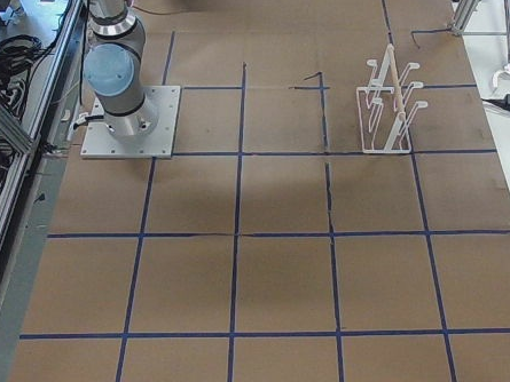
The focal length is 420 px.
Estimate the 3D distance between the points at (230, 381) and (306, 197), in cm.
47.1
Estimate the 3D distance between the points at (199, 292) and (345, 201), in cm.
42.9
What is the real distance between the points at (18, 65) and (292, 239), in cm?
196.4
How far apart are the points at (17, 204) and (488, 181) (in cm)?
189.3
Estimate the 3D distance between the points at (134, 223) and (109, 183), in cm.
14.7
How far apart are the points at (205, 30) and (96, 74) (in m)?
0.516
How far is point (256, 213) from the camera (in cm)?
109.2
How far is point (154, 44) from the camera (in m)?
1.394
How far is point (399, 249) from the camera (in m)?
1.038
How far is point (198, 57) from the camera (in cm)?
135.5
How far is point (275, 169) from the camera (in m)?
1.156
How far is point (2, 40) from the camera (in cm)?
231.1
